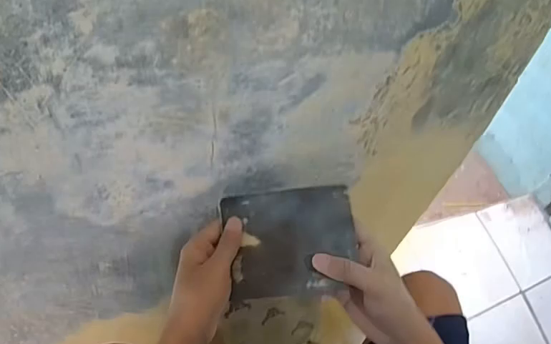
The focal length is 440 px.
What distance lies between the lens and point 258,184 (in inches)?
20.49

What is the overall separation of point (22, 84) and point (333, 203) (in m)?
0.33

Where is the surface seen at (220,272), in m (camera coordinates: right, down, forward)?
(-0.053, 0.097, 0.419)

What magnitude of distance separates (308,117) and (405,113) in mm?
133

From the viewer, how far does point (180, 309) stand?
0.39 meters

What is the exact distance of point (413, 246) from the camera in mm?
1220

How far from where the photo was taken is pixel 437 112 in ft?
1.76

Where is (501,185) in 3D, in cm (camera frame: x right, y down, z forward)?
(95.6, 2.0, 170.9)

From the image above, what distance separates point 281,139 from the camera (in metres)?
0.47

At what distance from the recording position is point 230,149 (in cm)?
45.0

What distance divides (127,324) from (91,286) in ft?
0.84

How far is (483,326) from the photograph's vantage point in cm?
106.9

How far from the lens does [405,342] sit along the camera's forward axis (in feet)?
1.31

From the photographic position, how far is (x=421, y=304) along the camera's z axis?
19.18 inches

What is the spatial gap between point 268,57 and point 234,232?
0.620 feet

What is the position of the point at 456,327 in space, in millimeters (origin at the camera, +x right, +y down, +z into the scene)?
(224, 181, 481)
